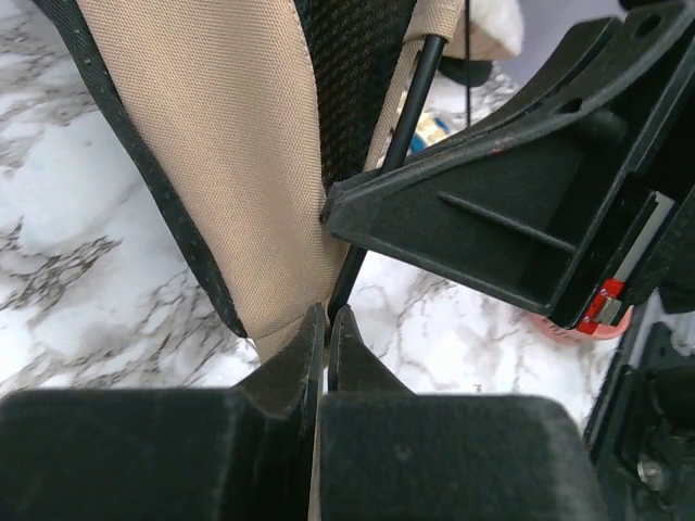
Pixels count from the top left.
pixel 141,104 distance to camera (cm)	12.6
pixel 231,240 distance to camera (cm)	14.3
pixel 122,221 distance to camera (cm)	29.4
pixel 110,32 distance to camera (cm)	11.8
pixel 160,219 distance to camera (cm)	30.6
pixel 312,390 distance to camera (cm)	8.1
distance from camera to pixel 450,178 (cm)	13.2
straight-line distance pixel 122,221 to pixel 231,240 (cm)	19.4
